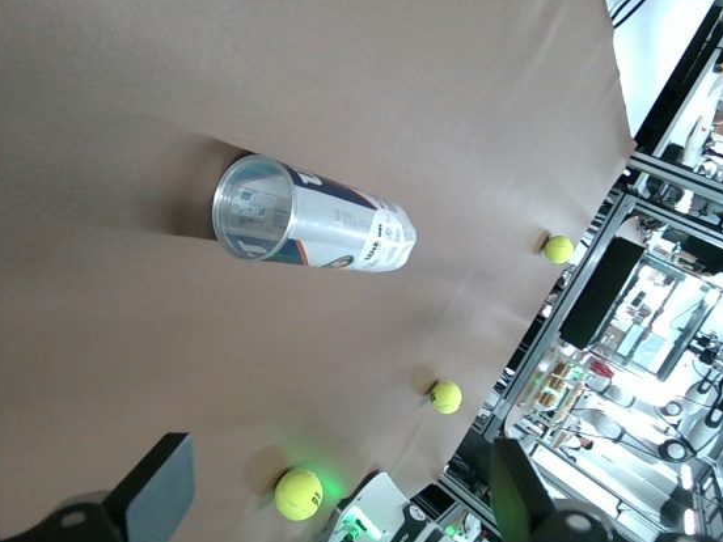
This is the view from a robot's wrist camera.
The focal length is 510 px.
Input: closer one? pixel x=258, y=409 / the can seen at x=312, y=216
A: the can seen at x=312, y=216
B: pixel x=258, y=409
Output: A: the can seen at x=312, y=216
Input: please estimate depth for pixel x=565, y=58
A: 1.094m
B: 1.582m
C: 0.757m
Output: C: 0.757m
Input: How far from the camera would you say pixel x=388, y=314 is?
A: 0.723m
B: 0.301m
C: 0.194m
D: 0.466m
Output: A: 0.723m
Input: Give me the range from the camera to pixel x=578, y=121.
A: 2.381m
B: 0.604m
C: 0.955m
D: 1.508m
Output: C: 0.955m
Input: What's the depth of pixel x=371, y=77 in this frame?
A: 0.962m
B: 2.067m
C: 0.448m
D: 0.209m
Output: C: 0.448m
Input: does pixel x=625, y=276 exceed 3.6m in distance from the camera
A: Yes
B: No
Output: B: No
